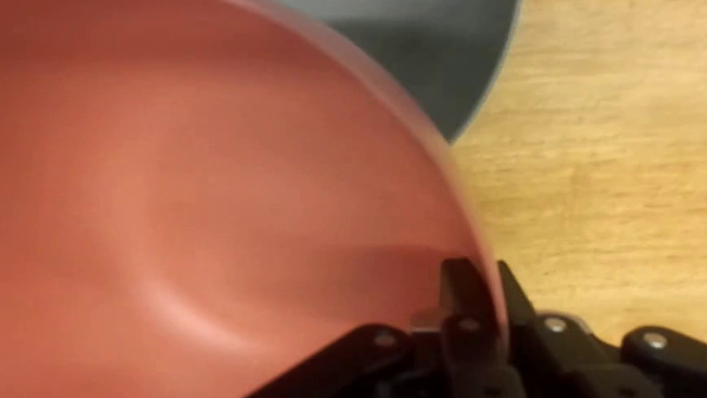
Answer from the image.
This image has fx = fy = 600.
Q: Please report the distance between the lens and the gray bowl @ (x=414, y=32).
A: Along the camera's viewing axis, the gray bowl @ (x=414, y=32) is 281 millimeters out.
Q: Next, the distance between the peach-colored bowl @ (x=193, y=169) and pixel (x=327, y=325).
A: Straight-line distance, the peach-colored bowl @ (x=193, y=169) to pixel (x=327, y=325): 72 millimeters.
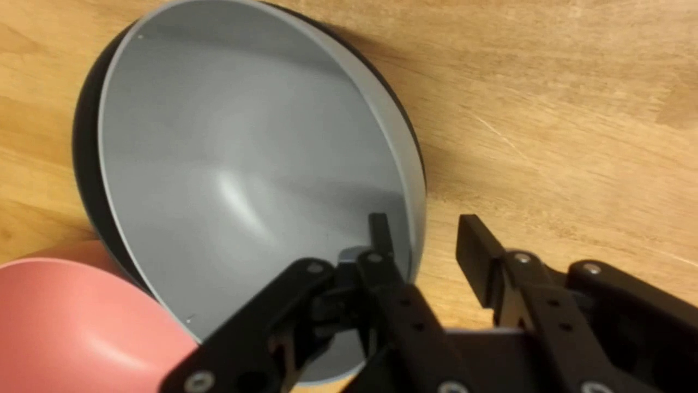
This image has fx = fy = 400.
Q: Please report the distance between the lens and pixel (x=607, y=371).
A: Along the camera's viewing axis, pixel (x=607, y=371) is 73 millimeters out.
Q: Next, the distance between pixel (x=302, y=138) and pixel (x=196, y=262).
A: Straight-line distance, pixel (x=302, y=138) to pixel (x=196, y=262): 95 millimeters.
